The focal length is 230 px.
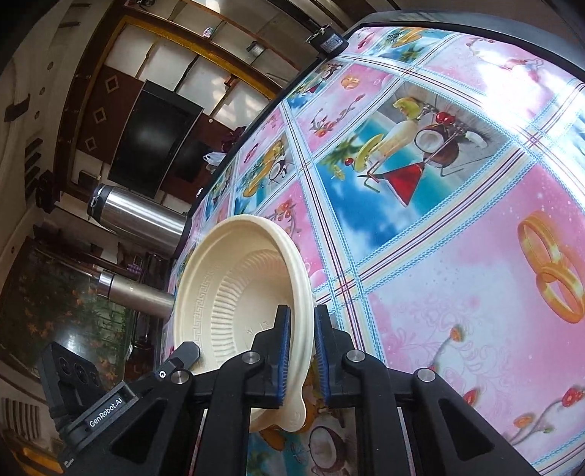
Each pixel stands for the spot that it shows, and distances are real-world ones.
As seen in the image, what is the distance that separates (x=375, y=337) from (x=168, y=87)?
246.7 centimetres

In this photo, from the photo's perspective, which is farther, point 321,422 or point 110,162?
point 110,162

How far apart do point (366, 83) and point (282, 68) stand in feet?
6.568

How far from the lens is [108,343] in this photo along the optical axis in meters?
2.098

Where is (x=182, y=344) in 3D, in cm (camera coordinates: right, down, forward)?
(-9.0, 8.5, 16.0)

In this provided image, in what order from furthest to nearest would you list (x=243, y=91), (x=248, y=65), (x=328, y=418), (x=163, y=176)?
1. (x=163, y=176)
2. (x=243, y=91)
3. (x=248, y=65)
4. (x=328, y=418)

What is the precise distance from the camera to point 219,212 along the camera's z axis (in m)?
0.412

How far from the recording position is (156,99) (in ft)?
5.251

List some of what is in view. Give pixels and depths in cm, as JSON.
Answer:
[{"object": "glossy fruit-print cloth", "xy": [464, 294], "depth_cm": 8.1}]

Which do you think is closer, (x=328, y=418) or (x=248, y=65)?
(x=328, y=418)

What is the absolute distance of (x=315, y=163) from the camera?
0.219 m

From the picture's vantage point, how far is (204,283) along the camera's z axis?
18.6 cm

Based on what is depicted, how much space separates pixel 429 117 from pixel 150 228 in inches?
24.12

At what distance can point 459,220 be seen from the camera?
95 millimetres

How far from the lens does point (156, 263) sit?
181.6 cm

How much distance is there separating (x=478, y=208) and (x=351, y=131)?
0.141m

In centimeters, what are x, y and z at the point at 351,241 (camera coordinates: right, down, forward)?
(3.8, 0.2, 14.7)

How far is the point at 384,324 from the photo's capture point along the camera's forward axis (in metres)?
0.107
